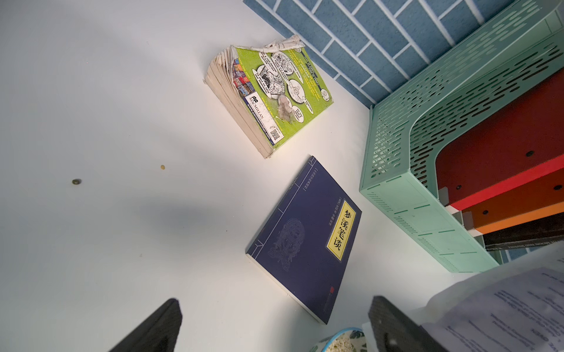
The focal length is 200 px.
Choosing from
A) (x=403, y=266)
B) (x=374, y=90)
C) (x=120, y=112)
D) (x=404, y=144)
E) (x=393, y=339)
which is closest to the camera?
(x=393, y=339)

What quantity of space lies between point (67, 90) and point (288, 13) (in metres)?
0.374

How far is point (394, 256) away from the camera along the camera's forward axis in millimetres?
367

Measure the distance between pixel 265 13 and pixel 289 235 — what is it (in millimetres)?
396

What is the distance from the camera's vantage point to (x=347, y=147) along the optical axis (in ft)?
1.287

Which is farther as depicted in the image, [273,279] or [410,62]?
[410,62]

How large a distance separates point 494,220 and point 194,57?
0.530 meters

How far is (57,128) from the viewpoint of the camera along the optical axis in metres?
0.172

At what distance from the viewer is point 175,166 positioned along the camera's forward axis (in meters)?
0.213

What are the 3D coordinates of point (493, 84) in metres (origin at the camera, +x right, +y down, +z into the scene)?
(0.385, -0.174, 0.350)

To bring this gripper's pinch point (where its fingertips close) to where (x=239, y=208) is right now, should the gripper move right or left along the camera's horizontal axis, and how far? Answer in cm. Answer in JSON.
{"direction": "left", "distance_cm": 4.3}

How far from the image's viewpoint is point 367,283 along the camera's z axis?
309 millimetres

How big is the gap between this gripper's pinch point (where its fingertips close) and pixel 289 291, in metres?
0.152

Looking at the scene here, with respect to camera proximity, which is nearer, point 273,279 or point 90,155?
point 90,155

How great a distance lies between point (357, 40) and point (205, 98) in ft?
1.122

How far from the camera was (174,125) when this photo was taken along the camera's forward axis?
0.226 meters

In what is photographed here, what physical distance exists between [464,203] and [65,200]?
19.69 inches

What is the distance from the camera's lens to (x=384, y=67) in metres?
0.430

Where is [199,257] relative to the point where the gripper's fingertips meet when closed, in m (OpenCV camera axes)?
(-0.076, 0.015, 0.103)

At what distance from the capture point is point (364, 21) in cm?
37.3

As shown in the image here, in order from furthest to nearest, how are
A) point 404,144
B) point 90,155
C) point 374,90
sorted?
point 374,90
point 404,144
point 90,155

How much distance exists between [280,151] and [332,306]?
8.32 inches

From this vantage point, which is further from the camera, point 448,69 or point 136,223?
point 448,69

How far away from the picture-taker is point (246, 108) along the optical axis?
250 mm

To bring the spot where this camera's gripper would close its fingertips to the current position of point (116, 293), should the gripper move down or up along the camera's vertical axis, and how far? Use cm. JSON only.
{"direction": "down", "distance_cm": 2.8}

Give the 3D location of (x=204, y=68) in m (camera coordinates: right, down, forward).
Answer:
(-0.098, -0.156, 0.272)

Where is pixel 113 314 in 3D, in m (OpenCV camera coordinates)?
(-0.127, 0.092, 0.155)
